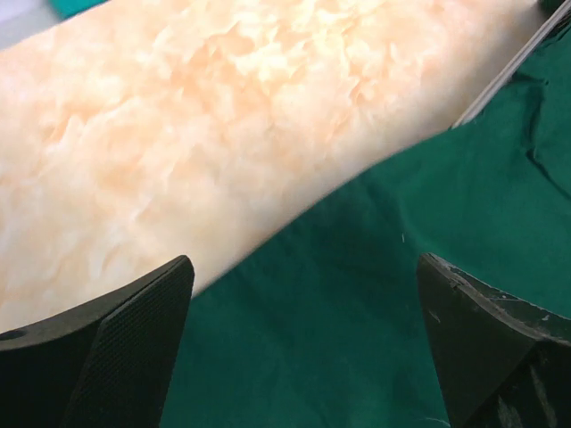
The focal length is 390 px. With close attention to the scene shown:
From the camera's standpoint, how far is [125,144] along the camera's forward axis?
0.257 meters

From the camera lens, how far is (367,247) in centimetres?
20.8

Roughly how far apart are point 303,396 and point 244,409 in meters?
0.034

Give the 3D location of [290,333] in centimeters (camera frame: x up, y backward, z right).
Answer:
(-7.1, -22.6, 0.3)

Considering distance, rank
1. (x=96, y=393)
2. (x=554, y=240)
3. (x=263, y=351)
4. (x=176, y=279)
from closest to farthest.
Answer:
1. (x=96, y=393)
2. (x=176, y=279)
3. (x=263, y=351)
4. (x=554, y=240)

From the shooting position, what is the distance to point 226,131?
0.904 ft

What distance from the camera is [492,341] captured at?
8.7 cm

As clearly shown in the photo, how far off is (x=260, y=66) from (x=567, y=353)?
28.3 centimetres

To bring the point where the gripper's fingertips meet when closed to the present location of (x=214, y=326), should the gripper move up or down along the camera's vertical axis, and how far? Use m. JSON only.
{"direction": "down", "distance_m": 0.046}

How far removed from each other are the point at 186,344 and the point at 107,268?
6.5cm

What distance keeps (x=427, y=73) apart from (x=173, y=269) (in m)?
0.301

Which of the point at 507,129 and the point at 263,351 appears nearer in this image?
the point at 263,351

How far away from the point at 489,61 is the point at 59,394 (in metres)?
0.415

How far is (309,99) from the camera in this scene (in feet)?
0.983

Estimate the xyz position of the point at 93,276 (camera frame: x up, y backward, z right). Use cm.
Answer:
(-3.6, -22.8, -11.1)

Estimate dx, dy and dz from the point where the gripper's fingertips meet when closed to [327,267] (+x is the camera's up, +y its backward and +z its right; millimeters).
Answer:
(-11, -72, 17)

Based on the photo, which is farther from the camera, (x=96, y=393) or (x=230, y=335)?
(x=230, y=335)

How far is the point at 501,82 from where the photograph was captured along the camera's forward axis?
252 mm

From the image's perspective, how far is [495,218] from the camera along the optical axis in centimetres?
26.3

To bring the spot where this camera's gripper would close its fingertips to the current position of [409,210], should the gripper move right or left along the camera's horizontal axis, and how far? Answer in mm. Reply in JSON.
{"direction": "right", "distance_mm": 59}

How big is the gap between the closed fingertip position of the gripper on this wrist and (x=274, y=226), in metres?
0.113

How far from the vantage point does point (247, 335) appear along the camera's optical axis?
0.743ft

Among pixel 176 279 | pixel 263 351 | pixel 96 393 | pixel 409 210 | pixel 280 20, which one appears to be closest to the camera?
pixel 96 393

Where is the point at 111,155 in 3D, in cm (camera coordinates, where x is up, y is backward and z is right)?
(3.8, -25.3, -11.2)

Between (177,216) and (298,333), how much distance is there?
10.5 centimetres

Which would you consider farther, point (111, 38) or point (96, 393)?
point (111, 38)

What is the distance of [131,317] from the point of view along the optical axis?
0.097 meters
